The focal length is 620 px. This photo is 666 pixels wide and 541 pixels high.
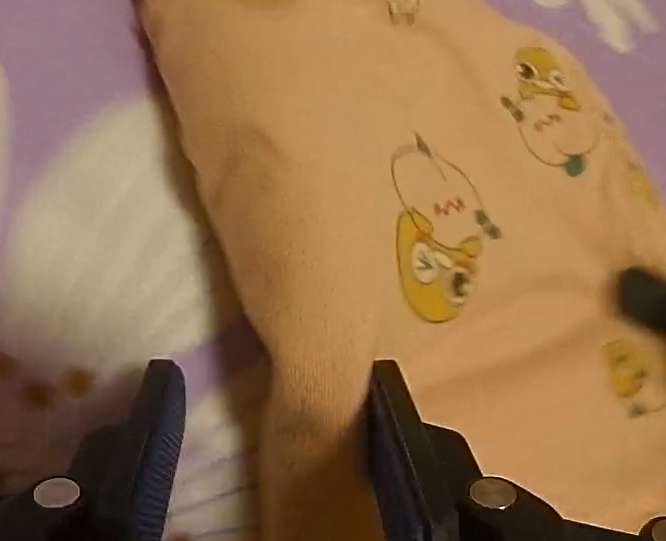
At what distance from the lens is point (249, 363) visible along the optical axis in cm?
14.8

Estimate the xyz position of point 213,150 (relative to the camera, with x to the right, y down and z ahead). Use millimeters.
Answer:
(-27, -27, 136)

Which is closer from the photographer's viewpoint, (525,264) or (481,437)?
(481,437)

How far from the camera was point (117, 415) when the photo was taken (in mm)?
128

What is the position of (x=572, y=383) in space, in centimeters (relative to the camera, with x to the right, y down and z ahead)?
(7.0, 3.3, 16.9)

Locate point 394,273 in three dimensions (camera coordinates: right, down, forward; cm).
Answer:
(1.4, 0.1, 13.7)

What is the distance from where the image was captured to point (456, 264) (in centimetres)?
15.2

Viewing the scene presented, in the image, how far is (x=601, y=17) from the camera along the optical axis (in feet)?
1.224

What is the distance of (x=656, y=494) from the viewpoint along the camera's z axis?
0.591 ft

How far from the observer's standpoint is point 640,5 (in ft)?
1.453

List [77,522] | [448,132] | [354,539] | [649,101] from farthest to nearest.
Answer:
[649,101], [448,132], [354,539], [77,522]

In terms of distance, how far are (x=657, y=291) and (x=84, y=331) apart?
6.80 inches

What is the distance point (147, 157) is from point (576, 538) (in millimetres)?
134

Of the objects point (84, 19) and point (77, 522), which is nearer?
point (77, 522)

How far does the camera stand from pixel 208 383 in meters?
0.141

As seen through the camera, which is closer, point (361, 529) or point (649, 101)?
point (361, 529)

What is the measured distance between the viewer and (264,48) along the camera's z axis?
0.141m

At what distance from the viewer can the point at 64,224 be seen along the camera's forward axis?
0.137 metres

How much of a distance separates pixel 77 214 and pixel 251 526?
0.084 metres

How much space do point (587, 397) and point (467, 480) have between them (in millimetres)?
103

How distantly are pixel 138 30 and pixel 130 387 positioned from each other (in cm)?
10.7

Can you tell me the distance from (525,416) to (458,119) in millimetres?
84

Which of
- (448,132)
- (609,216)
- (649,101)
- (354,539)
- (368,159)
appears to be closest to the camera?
(354,539)
